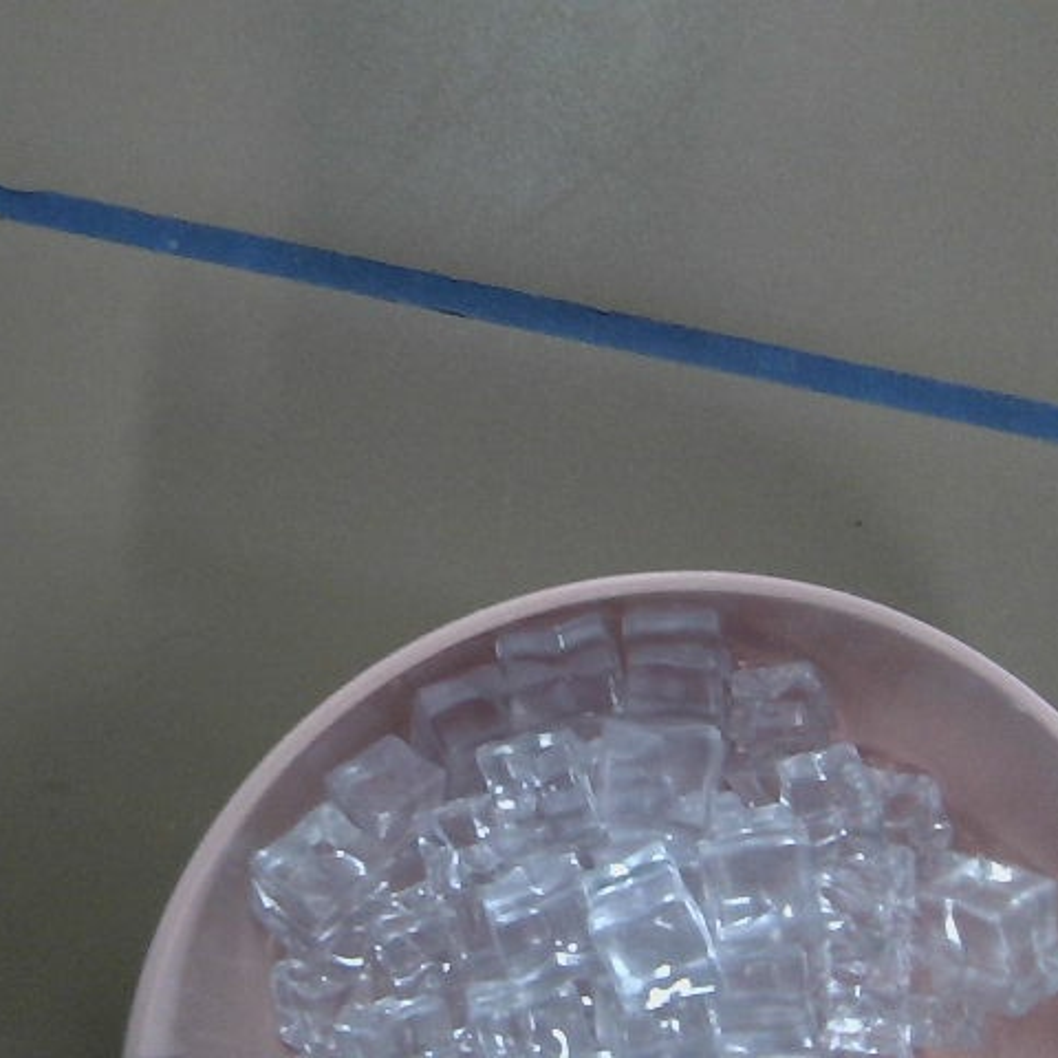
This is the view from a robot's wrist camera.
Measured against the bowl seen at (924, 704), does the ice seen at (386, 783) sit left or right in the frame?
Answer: left
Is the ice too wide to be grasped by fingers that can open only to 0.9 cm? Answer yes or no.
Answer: Yes
